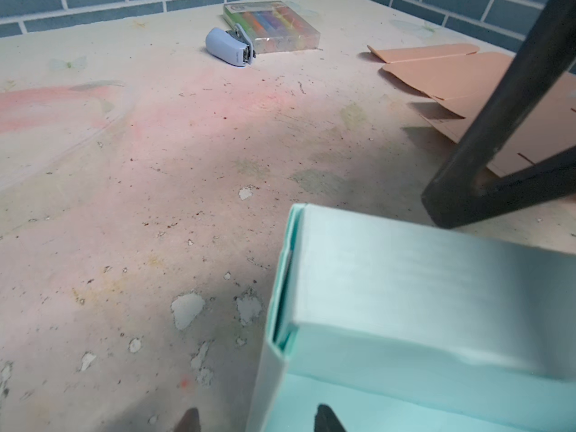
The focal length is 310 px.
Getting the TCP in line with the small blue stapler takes 27 millimetres to the left and 123 millimetres up.
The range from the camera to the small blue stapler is 375 millimetres.
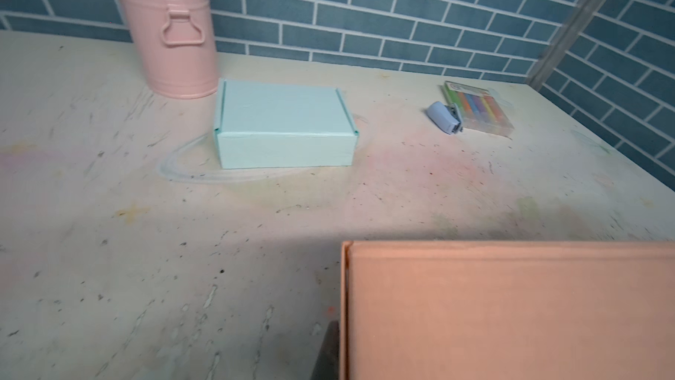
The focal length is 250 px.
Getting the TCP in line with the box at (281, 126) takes 69 millimetres to the left and 20 millimetres up.
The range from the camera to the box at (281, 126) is 272 millimetres.
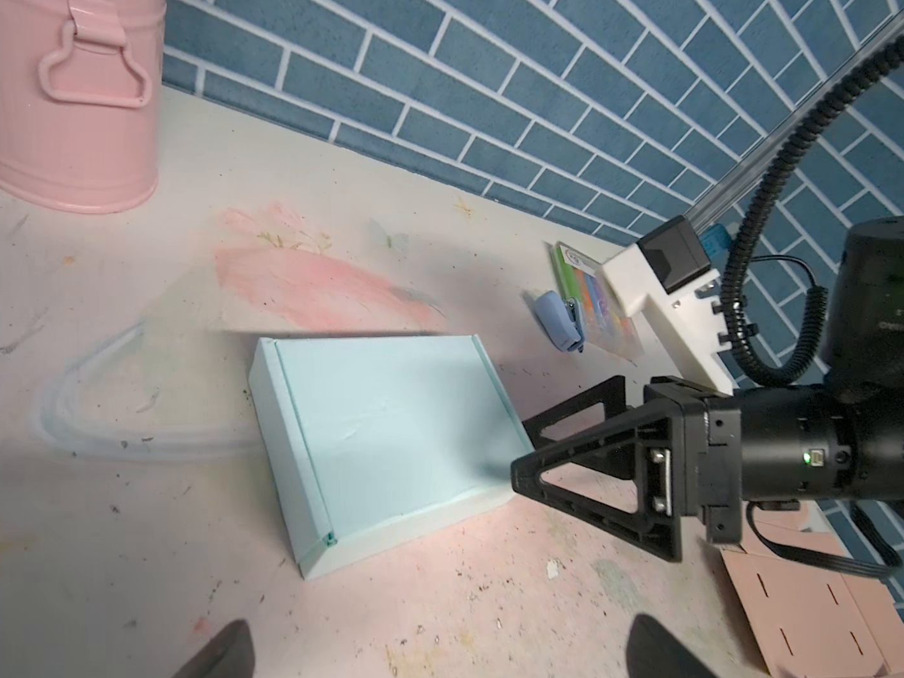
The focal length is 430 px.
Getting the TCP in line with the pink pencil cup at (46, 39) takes 167 millimetres to the left and 131 millimetres up.
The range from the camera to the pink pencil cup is 188 millimetres.
